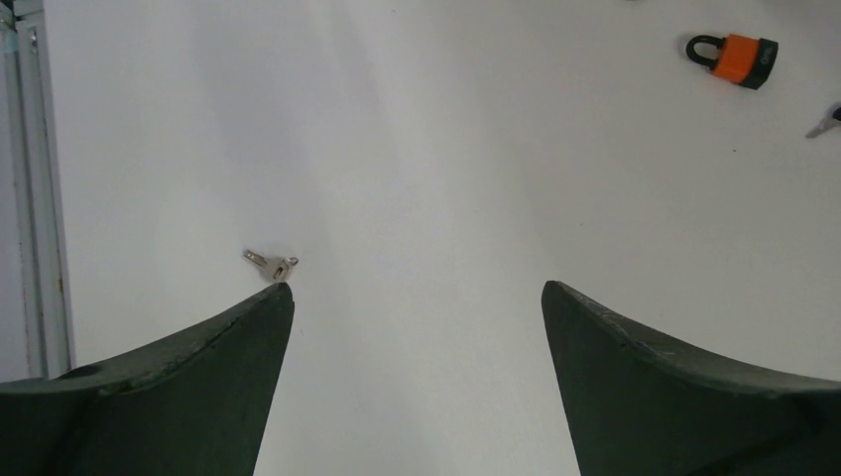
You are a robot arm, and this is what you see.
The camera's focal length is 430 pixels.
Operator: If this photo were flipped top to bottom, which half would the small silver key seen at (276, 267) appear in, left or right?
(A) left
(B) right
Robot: A
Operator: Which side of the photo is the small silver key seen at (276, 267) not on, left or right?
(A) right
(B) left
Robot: A
